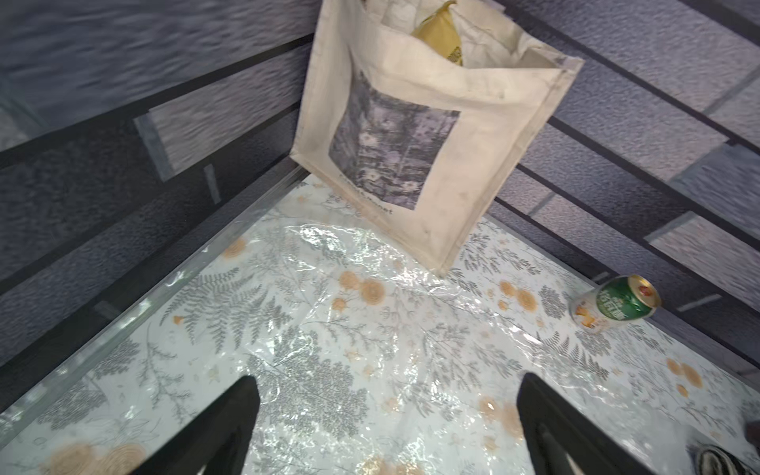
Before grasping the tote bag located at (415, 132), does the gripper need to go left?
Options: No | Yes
No
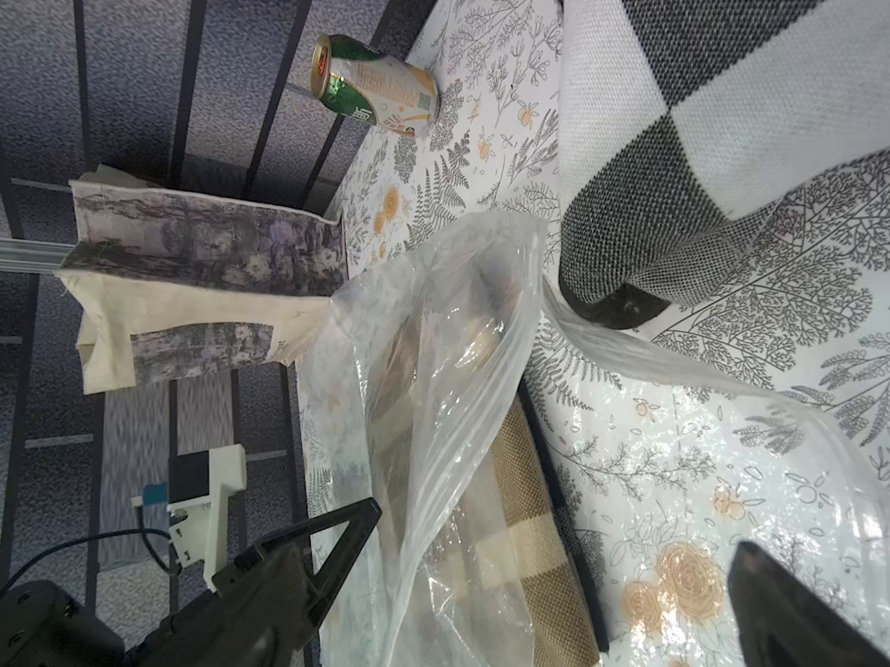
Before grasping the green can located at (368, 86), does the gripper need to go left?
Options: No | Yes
Yes
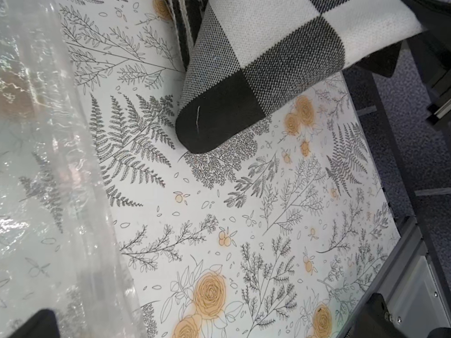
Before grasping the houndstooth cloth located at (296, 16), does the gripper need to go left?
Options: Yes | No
No
